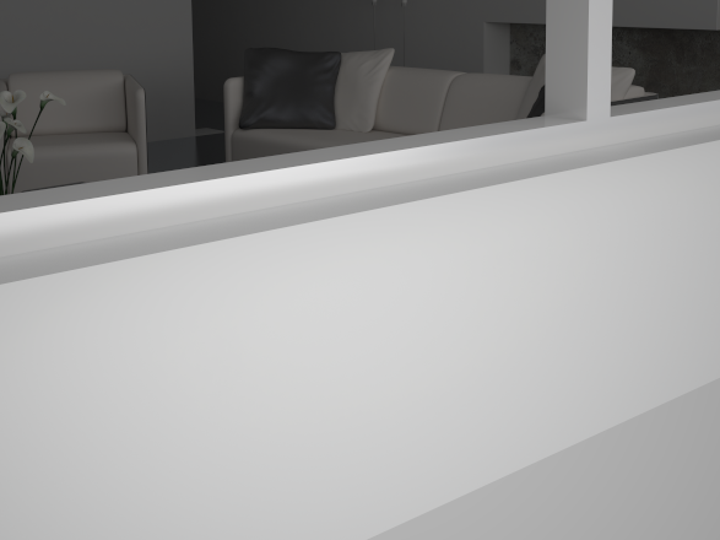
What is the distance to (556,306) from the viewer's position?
279 centimetres

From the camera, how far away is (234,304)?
212 centimetres

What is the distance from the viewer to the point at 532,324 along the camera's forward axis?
2.74 m

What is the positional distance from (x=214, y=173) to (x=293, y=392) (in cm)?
70

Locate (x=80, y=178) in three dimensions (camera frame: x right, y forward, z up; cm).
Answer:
(-143, 548, 46)

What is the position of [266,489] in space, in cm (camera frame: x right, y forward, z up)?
(-19, 227, -44)

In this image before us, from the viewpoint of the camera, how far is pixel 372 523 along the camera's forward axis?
98.1 inches

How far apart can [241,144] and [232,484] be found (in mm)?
3934

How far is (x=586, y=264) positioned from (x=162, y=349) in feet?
4.16

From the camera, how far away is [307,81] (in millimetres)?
5967

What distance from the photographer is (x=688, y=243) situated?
315 centimetres

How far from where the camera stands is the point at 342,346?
7.64 ft

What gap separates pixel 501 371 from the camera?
8.84 feet

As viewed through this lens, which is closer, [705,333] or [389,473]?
[389,473]

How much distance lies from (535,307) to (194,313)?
3.32 ft

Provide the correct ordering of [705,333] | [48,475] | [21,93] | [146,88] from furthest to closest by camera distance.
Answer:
[146,88]
[21,93]
[705,333]
[48,475]

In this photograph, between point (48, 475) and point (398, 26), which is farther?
point (398, 26)

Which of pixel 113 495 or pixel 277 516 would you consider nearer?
pixel 113 495

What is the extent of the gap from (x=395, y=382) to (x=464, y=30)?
5786 millimetres

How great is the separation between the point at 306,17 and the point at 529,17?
8.22 ft

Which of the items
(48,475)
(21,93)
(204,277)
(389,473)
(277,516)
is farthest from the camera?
(21,93)

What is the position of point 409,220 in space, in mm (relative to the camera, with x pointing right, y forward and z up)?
(108, 2386, 110)

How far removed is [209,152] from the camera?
7.52m
